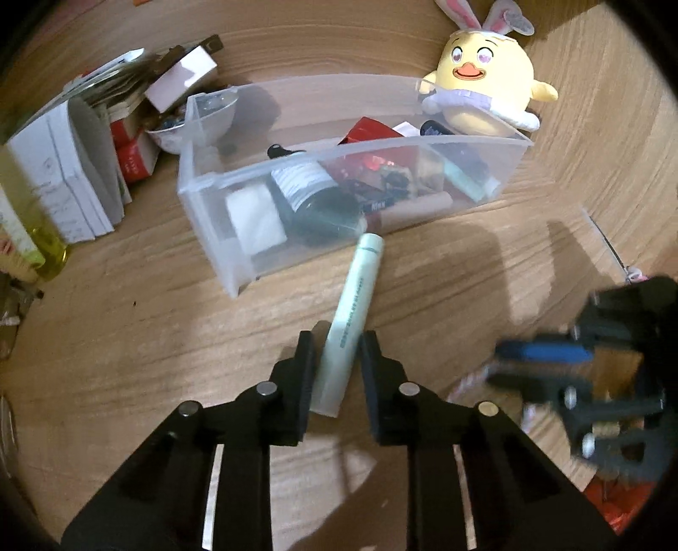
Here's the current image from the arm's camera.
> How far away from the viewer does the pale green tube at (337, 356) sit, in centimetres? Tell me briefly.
I'd say 11.6 cm.
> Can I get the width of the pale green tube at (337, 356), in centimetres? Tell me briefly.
Best guess: 1.5 cm.
